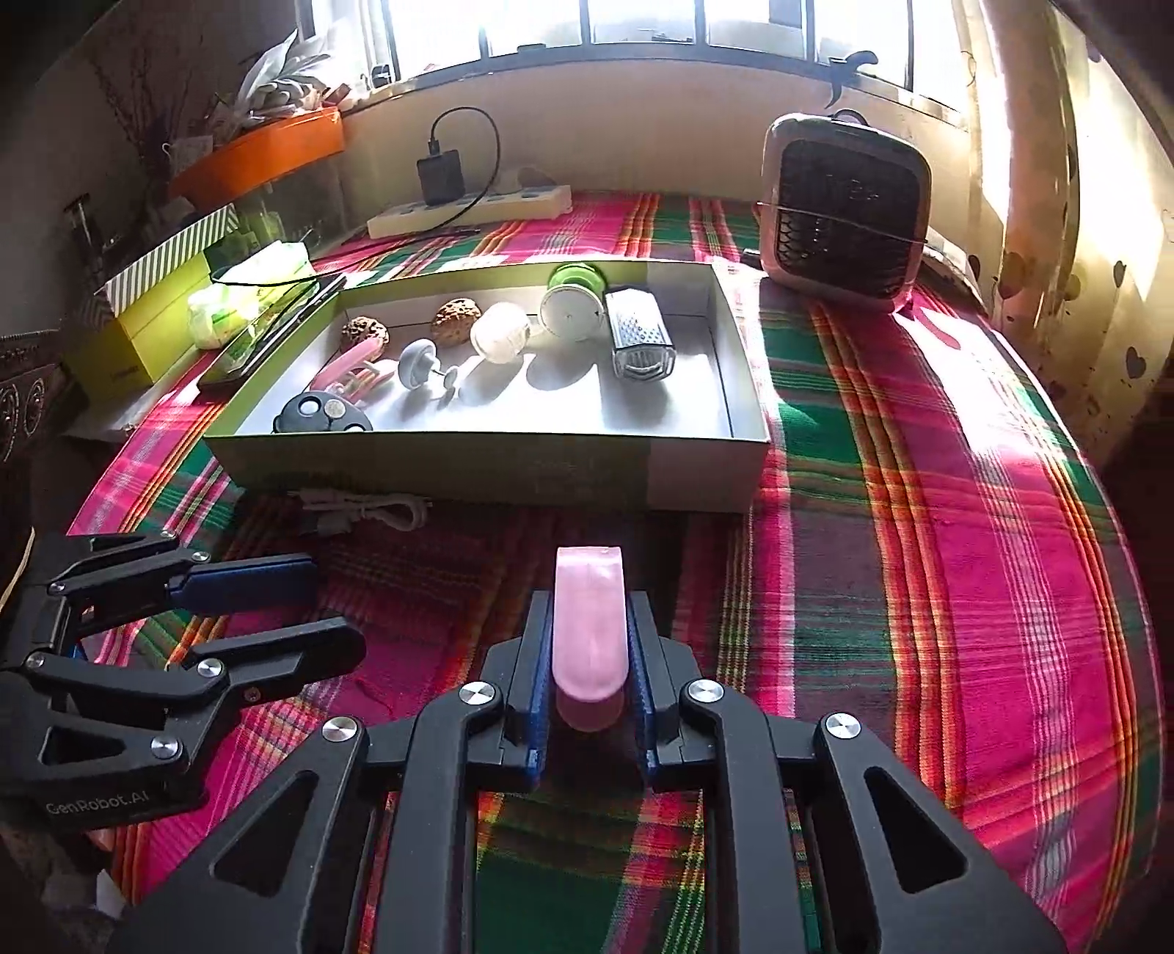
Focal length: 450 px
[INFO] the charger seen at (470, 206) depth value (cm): 42
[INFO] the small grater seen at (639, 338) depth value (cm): 19
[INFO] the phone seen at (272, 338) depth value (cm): 27
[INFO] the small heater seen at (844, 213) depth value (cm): 21
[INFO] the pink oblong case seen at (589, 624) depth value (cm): 10
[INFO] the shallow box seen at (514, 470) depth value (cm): 15
